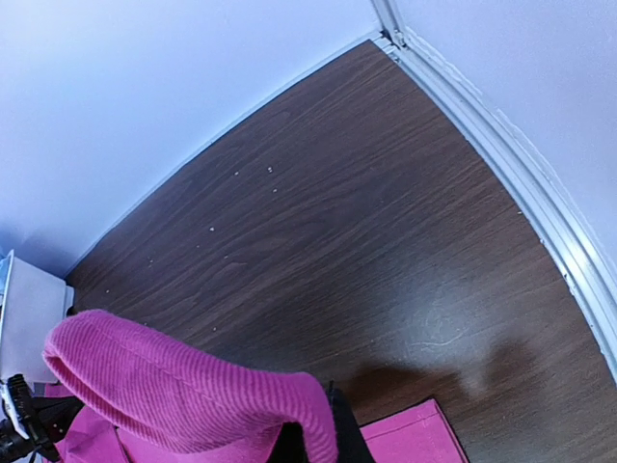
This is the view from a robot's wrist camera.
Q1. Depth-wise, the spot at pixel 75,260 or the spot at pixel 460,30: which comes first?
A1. The spot at pixel 460,30, it seems.

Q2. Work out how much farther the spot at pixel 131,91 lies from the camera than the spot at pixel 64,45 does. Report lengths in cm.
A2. The spot at pixel 131,91 sits 10.2cm further back.

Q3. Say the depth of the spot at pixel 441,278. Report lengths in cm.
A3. About 27.4cm from the camera.

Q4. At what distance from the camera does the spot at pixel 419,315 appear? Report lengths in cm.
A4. Close to 27.1cm.

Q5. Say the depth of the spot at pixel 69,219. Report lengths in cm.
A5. It's 54.7cm away.

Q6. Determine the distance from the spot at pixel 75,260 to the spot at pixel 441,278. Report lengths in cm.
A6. Estimated: 78.0cm.

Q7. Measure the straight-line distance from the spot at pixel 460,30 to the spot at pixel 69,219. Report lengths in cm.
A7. About 73.8cm.

